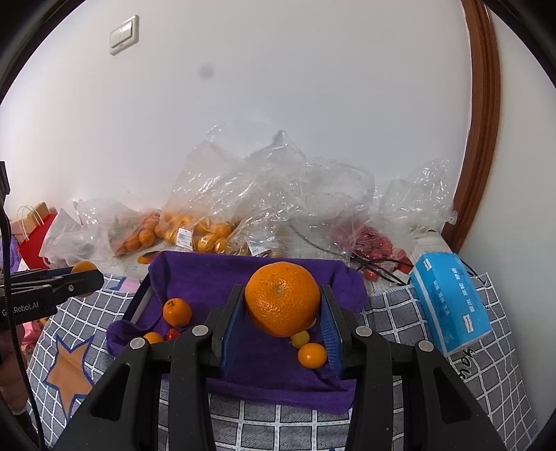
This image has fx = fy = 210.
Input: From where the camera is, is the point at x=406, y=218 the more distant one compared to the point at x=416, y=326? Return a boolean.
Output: true
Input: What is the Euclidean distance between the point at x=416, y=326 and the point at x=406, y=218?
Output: approx. 207 mm
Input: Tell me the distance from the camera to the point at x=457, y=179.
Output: approx. 385 mm
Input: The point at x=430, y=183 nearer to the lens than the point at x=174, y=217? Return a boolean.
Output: true
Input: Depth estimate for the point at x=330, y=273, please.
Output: approx. 315 mm
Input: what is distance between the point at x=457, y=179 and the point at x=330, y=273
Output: approx. 418 mm
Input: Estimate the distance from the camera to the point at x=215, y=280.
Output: approx. 343 mm
